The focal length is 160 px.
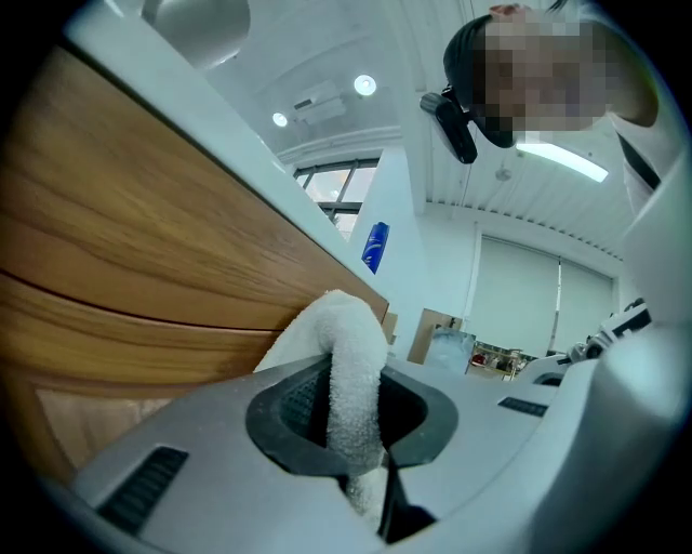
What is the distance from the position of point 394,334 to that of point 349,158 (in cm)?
542.7

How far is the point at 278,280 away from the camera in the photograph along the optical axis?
12.1cm

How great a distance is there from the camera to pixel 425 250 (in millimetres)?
2906

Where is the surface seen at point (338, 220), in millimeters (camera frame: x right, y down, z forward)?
(-219, -1445, 4267)

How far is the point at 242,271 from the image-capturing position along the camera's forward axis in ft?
0.306

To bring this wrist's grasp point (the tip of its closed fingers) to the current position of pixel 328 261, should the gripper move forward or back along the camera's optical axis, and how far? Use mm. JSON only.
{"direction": "forward", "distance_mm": 60}

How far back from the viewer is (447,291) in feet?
8.418

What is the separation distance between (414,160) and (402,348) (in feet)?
9.796

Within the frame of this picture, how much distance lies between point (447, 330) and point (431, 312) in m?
0.704

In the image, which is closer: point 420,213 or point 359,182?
point 420,213

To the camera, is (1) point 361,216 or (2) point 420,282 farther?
(1) point 361,216

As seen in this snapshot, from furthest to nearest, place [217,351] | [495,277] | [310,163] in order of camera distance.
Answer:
[310,163]
[495,277]
[217,351]

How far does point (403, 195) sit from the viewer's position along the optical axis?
337.5 cm

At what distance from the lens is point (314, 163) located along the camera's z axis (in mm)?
5497

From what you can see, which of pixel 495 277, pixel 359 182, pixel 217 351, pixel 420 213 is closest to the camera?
pixel 217 351

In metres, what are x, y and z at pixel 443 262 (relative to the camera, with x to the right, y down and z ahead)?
(1.758, -0.209, 2.719)

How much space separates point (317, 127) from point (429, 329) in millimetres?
6897

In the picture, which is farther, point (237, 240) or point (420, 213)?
point (420, 213)

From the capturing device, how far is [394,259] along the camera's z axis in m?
3.100

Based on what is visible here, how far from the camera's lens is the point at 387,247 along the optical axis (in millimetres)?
3217

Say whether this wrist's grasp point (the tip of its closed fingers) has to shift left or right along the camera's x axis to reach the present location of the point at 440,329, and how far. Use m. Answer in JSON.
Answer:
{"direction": "right", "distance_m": 1.223}

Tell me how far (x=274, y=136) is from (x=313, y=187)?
316.0 centimetres

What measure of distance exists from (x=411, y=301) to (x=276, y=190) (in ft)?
9.775

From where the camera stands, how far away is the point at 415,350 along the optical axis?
2.500 meters

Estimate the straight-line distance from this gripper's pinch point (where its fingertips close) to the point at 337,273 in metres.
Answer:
0.100

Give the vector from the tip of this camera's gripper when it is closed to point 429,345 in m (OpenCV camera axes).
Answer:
(1.087, 0.900, 1.821)

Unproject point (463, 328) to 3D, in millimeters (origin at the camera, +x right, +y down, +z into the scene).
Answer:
(1893, 891, 2268)
